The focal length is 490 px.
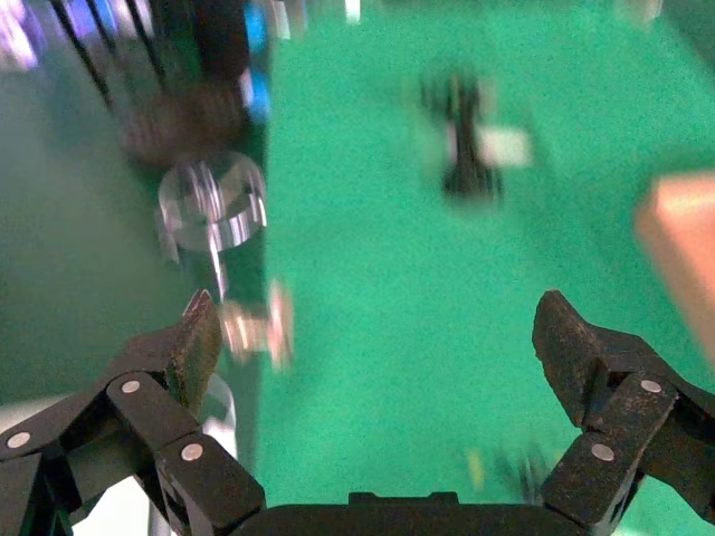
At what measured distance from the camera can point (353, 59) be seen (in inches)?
27.56

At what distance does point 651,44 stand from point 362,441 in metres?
0.719

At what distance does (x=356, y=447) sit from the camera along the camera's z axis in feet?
1.262

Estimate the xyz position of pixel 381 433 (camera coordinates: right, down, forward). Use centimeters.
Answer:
(1.9, 13.4, 39.1)

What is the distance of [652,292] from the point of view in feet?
1.533

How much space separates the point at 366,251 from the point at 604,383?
394 mm

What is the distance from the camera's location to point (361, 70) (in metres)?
0.686

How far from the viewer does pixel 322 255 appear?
496mm

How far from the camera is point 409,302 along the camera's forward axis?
462 mm

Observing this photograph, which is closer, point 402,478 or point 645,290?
point 402,478

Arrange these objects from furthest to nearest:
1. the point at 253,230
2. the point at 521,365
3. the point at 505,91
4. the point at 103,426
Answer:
the point at 505,91, the point at 253,230, the point at 521,365, the point at 103,426

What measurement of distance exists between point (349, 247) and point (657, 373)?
40.6 cm

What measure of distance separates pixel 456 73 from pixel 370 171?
230mm

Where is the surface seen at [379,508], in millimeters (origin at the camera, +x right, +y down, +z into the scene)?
(3, 34, 68)

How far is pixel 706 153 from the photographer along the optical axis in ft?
1.915

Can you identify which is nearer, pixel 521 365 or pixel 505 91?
pixel 521 365

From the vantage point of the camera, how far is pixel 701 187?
0.496 m

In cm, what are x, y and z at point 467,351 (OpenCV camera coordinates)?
(9.7, 7.3, 43.2)

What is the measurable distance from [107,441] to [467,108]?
2.039 ft

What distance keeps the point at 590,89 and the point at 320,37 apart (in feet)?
1.285

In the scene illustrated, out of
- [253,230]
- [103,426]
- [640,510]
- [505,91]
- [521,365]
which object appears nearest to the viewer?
[103,426]

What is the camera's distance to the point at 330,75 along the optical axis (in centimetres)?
68.0

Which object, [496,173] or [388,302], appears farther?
[496,173]
